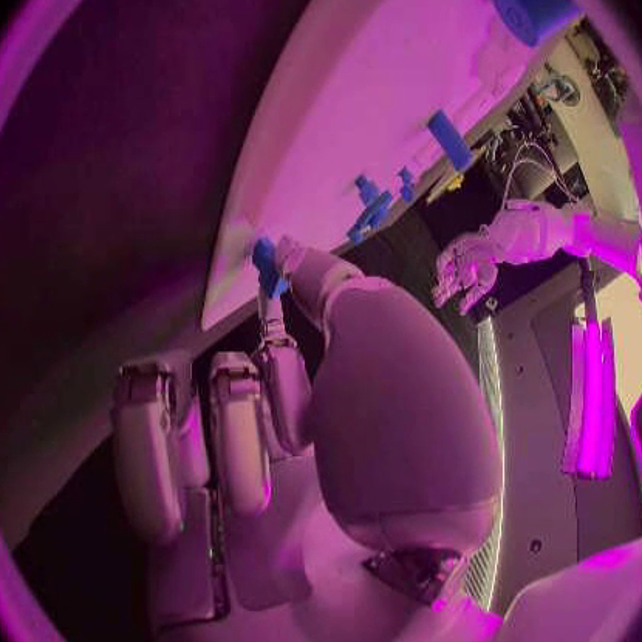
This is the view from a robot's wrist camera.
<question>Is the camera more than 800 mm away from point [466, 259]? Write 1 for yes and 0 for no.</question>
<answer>0</answer>
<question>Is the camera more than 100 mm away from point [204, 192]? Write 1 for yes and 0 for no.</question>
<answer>0</answer>
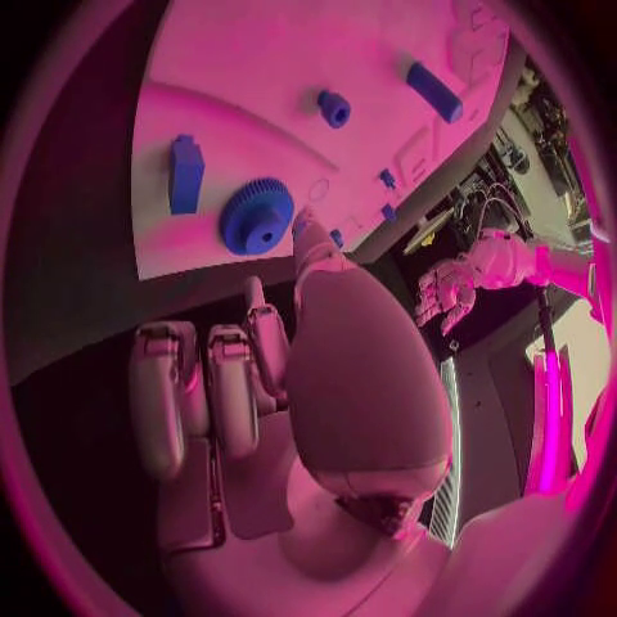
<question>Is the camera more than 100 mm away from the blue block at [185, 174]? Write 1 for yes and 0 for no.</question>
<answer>0</answer>
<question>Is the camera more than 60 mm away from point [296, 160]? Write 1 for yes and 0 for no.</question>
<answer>1</answer>
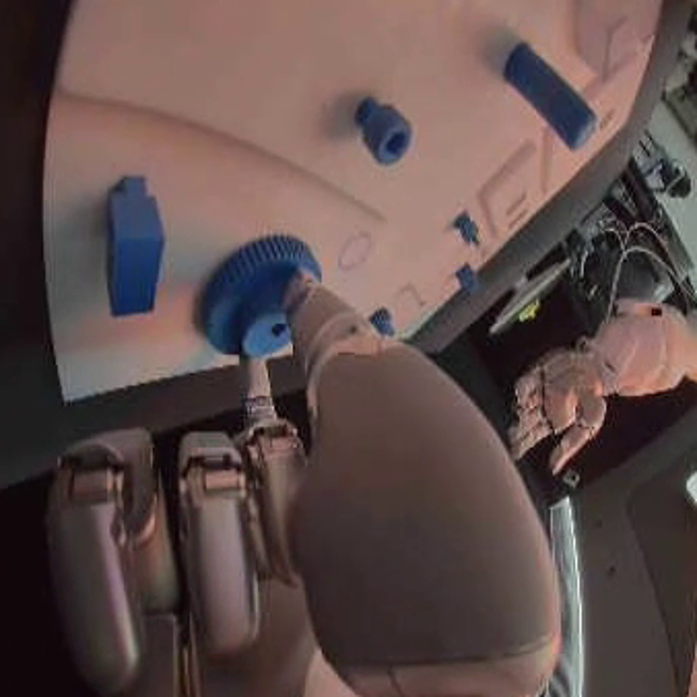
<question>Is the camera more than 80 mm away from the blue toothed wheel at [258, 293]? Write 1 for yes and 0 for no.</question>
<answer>1</answer>
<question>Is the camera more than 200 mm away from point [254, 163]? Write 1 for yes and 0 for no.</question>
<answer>0</answer>
